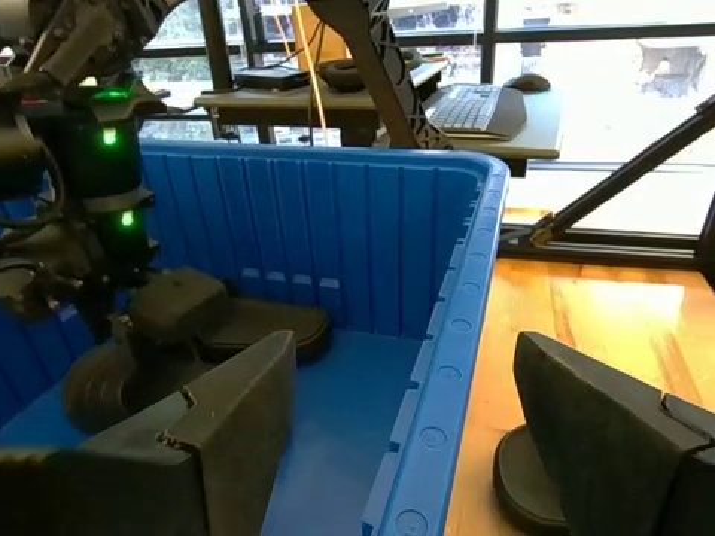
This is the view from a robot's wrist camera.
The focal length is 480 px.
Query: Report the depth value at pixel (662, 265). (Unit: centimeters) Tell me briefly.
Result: Around 61.7 cm.
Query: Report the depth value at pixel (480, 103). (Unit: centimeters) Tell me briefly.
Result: Around 114.9 cm.
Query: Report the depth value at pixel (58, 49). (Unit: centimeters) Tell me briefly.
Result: Around 27.7 cm.
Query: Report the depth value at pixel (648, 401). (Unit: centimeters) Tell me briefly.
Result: Around 7.1 cm.
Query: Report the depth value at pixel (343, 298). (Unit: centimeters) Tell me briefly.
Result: Around 42.3 cm.
